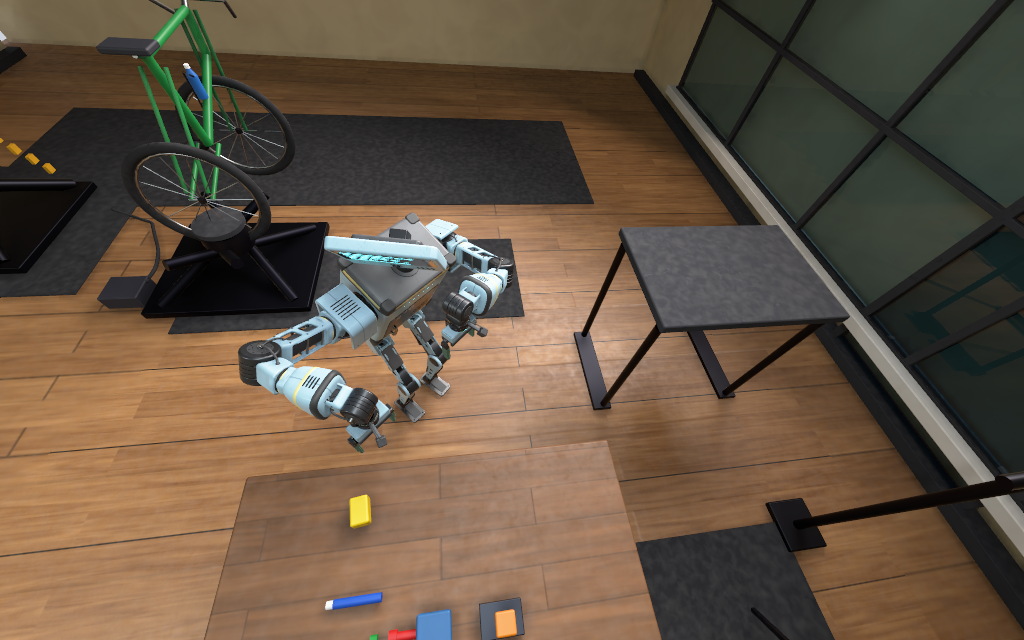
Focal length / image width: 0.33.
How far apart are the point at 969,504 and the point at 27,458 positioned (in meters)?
5.230

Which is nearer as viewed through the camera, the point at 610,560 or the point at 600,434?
the point at 610,560

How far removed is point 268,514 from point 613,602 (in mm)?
1179

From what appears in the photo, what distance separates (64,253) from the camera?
274.8 centimetres

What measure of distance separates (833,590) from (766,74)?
12.946ft

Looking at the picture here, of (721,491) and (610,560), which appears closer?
(610,560)

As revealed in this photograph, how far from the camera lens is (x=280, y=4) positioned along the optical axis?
178.84 inches

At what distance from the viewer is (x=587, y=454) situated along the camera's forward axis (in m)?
1.467

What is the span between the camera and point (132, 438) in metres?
2.078

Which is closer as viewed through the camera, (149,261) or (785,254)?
(785,254)

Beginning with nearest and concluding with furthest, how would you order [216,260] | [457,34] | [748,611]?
[748,611]
[216,260]
[457,34]

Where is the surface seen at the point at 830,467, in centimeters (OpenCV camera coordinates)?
(201.3, 93.2, 234.7)

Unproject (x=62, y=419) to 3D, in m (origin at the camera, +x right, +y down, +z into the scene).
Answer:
(-2.545, 0.563, 2.102)

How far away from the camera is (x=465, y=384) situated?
245.0cm

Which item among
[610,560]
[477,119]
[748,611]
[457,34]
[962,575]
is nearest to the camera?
[610,560]

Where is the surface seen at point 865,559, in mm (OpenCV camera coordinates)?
(1960, 1328, 2059)

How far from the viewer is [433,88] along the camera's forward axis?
4813 millimetres

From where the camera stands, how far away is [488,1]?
15.652ft

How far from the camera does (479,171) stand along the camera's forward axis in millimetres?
3818

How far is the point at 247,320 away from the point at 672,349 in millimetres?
3033

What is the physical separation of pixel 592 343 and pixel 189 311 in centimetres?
276.3

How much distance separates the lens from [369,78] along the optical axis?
15.792ft

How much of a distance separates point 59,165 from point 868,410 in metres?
6.862
